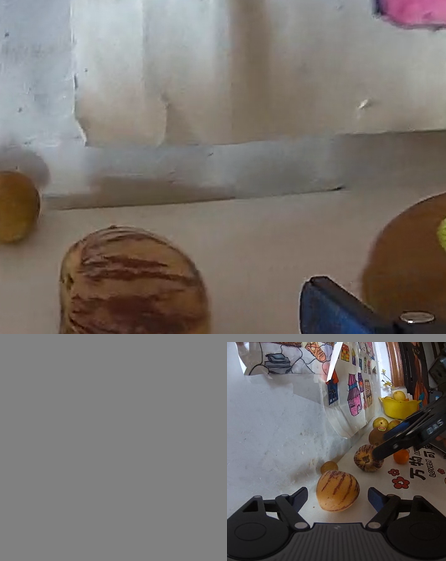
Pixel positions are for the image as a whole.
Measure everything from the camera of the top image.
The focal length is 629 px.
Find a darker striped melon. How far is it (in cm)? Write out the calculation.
Pixel: (134, 320)
Edge pixels: (59, 309), (211, 313)
Span in pixels = sqrt((211 - 59)^2 + (313 - 309)^2) = 152 px
Actual span ≈ 4.3 cm
Distance from the camera = focal length * actual span / span in pixels = 629 * 4.3 / 152 = 17.8 cm
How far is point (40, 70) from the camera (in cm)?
22.1
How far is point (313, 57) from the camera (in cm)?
20.2
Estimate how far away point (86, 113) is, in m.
0.197
